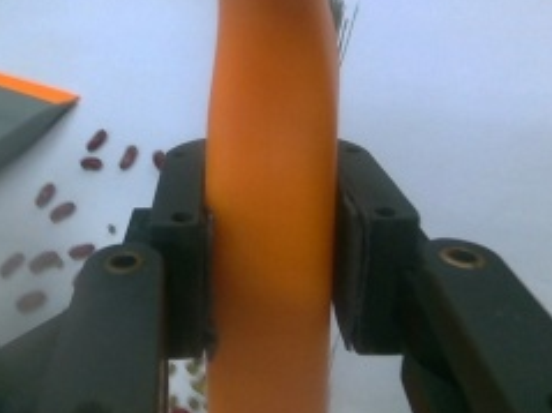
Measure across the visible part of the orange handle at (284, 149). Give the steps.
True span: about 2.1 cm
Edges: (210, 151), (337, 148)
Apparent span = sqrt((337 - 210)^2 + (151 - 148)^2) = 127 px
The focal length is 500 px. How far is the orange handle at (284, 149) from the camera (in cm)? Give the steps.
Distance = focal length * true span / apparent span = 500 * 2.1 / 127 = 8.3 cm
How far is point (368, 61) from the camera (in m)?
0.309
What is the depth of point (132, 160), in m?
0.314
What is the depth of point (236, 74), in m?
0.079
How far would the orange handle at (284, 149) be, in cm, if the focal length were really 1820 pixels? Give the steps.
Distance = focal length * true span / apparent span = 1820 * 2.1 / 127 = 30.1 cm
